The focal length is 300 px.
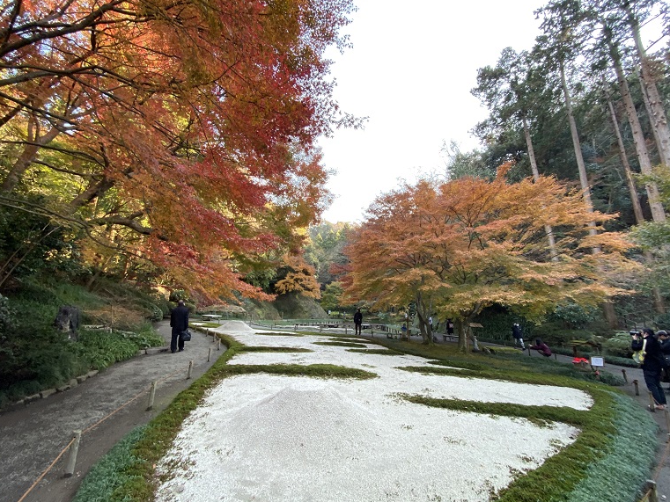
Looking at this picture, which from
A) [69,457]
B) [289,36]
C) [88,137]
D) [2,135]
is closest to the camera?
[69,457]

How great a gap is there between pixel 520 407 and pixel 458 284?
581 centimetres

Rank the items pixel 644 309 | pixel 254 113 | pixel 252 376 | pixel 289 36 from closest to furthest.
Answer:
1. pixel 289 36
2. pixel 254 113
3. pixel 252 376
4. pixel 644 309

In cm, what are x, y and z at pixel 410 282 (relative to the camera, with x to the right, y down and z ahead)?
(266, 113, 1048)

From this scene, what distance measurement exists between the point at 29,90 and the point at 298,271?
19195 mm

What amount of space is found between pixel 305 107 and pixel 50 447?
19.0 feet

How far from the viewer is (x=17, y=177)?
20.3 ft

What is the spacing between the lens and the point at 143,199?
174 inches

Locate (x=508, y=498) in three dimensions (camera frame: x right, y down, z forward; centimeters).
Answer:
(162, 231, 274)

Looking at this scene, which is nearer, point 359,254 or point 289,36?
point 289,36

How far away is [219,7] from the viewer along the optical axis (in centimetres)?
338

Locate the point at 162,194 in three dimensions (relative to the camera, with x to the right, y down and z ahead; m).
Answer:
(-2.49, -0.81, 4.37)

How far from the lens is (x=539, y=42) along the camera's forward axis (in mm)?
14210

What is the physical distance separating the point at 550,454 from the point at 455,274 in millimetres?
7536

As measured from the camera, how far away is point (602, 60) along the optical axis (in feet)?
41.2

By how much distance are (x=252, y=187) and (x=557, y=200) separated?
924cm

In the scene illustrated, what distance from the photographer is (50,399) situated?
509 centimetres

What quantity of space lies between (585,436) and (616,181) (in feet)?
67.7

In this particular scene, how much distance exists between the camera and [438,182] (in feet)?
64.5

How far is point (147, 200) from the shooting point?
4.46 meters

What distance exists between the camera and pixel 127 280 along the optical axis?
15.4 metres

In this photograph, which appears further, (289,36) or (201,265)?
(201,265)

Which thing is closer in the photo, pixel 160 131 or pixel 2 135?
pixel 160 131
